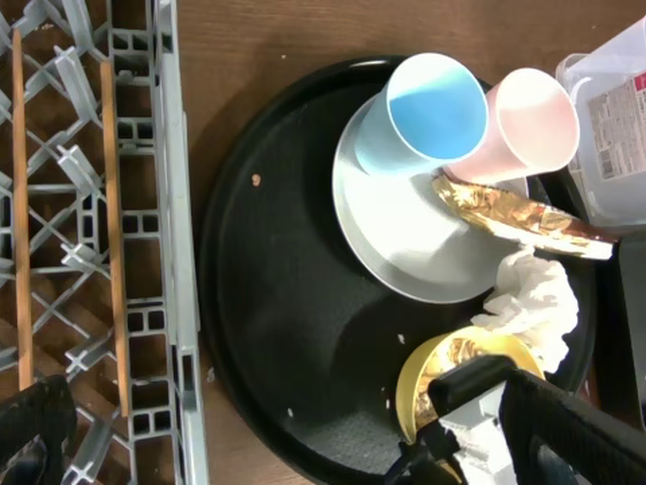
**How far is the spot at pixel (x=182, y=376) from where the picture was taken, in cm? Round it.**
21 centimeters.

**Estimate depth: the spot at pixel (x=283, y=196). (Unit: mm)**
343 millimeters.

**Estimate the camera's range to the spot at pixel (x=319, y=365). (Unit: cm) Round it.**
34 centimeters.

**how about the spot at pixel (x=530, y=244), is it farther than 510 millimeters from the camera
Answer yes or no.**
No.

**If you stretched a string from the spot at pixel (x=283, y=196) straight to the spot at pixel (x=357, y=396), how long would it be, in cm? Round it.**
17 centimeters.

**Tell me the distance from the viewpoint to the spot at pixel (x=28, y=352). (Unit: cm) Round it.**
25 centimeters.

